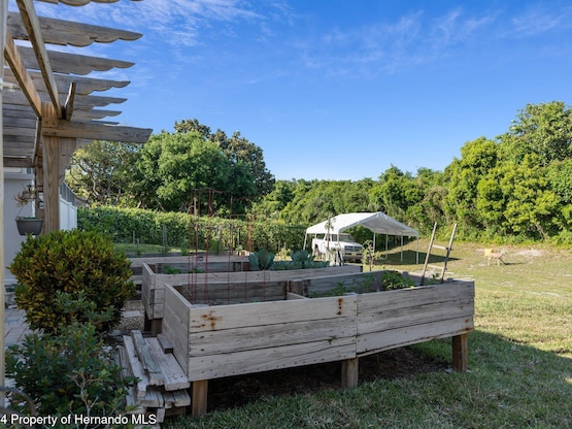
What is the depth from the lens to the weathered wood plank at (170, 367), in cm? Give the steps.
Edges: (156, 337), (177, 390)
True size across the line of sight: about 36.0 cm
Apparent size = sqrt((177 - 156)^2 + (390 - 337)^2) = 57 px
Focal length: about 390 px
Distance from the camera = focal length * true size / apparent size = 390 * 36.0 / 57 = 246.3 cm
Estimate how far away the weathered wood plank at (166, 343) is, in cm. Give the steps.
Edges: (159, 333), (170, 353)
True size across the line of sight: about 16.7 cm
Apparent size = sqrt((170 - 159)^2 + (353 - 333)^2) = 23 px
Distance from the camera = focal length * true size / apparent size = 390 * 16.7 / 23 = 283.2 cm
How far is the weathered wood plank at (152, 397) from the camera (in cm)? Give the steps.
Edges: (137, 398), (163, 398)
True size across the line of sight: about 15.1 cm
Apparent size = 163 - 137 = 26 px
Distance from the camera = focal length * true size / apparent size = 390 * 15.1 / 26 = 226.5 cm
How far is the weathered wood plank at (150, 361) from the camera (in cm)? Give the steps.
Edges: (135, 330), (159, 385)
True size across the line of sight: about 40.6 cm
Apparent size = sqrt((159 - 135)^2 + (385 - 330)^2) = 60 px
Distance from the camera = focal length * true size / apparent size = 390 * 40.6 / 60 = 263.9 cm
